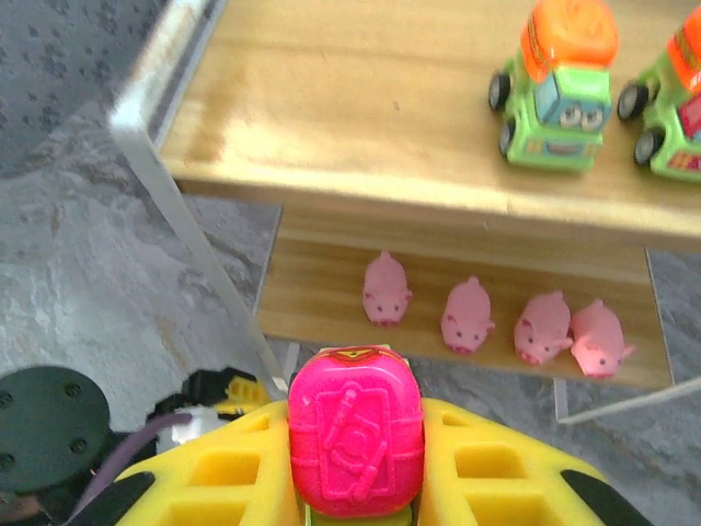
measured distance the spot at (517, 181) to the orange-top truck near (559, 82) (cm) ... 3.3
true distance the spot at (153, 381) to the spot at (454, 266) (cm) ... 32.9
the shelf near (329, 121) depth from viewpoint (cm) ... 15.8
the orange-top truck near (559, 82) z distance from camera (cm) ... 12.8
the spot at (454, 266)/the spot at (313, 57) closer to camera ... spot at (313, 57)
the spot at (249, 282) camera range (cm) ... 49.5
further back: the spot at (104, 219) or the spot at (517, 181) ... spot at (104, 219)
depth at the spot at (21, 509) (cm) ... 18.4
